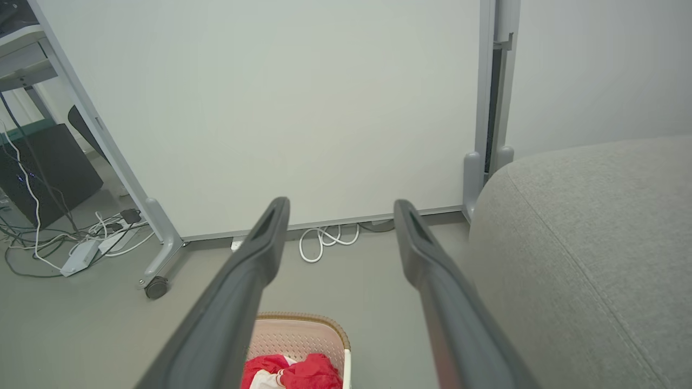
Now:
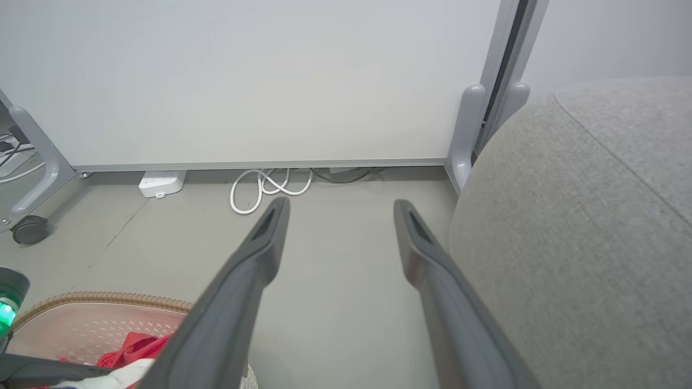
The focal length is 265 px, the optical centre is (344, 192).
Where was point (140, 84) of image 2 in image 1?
[241, 177]
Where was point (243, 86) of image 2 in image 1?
[310, 171]
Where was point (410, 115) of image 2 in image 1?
[428, 177]
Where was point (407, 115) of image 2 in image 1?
[426, 177]
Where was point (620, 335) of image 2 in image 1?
[531, 281]
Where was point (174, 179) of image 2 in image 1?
hidden
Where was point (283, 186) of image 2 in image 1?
[338, 238]
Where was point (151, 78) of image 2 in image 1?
[249, 172]
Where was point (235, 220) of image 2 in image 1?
[307, 268]
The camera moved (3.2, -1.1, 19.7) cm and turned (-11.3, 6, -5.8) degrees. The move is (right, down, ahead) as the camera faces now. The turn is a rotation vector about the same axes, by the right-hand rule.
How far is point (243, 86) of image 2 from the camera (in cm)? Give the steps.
Match in image 1: (310, 171)
Lens distortion: small
Corrected for the turn = (310, 171) rotated by (11.3, -6, 5.8) degrees = (285, 111)
Parallax in x = 285 - 243 = 42 px
Pixels from centre = 285 - 344 = -59 px
Depth = (focal length × move right - pixels from centre × move ahead) / parallax = (265 × 3.2 - (-59) × 19.7) / 42 = (848 - (-1162.3)) / 42 = 2010.3 / 42 = 47.9 cm
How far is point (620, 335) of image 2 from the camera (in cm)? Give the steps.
Match in image 1: (531, 281)
Lens distortion: too large to triangulate
Depth by eye ≈ 11.5 cm
